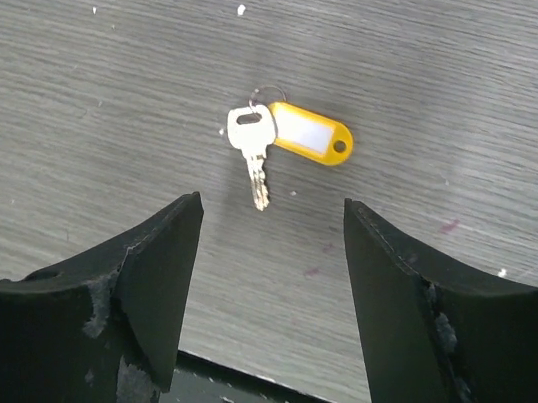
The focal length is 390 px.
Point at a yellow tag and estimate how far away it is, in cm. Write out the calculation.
Pixel: (310, 135)
Endpoints: (275, 122), (351, 150)
Span in the image = sqrt((351 - 275)**2 + (150 - 122)**2) = 81 px
True span ~ 4.0 cm
Distance from the camera = focal length * true span / span in the image = 390 * 4.0 / 81 = 19.3 cm
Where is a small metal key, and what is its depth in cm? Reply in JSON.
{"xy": [250, 125], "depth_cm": 19.9}
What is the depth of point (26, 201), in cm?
22.6
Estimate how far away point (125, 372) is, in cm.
8.0
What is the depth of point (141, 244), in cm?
9.6
